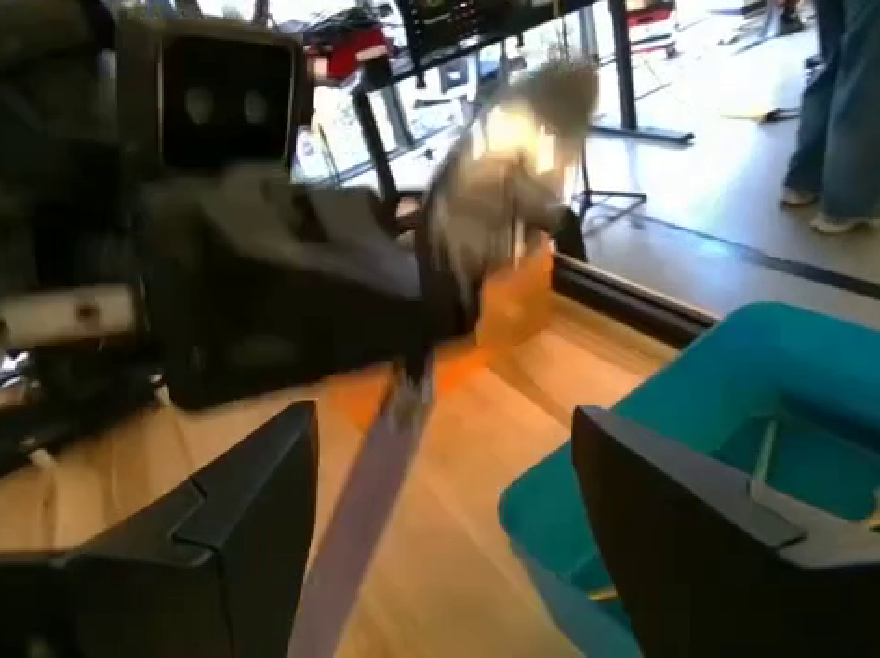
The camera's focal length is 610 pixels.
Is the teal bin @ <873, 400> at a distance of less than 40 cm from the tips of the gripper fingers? yes
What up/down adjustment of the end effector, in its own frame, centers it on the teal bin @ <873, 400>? down 7.5 cm
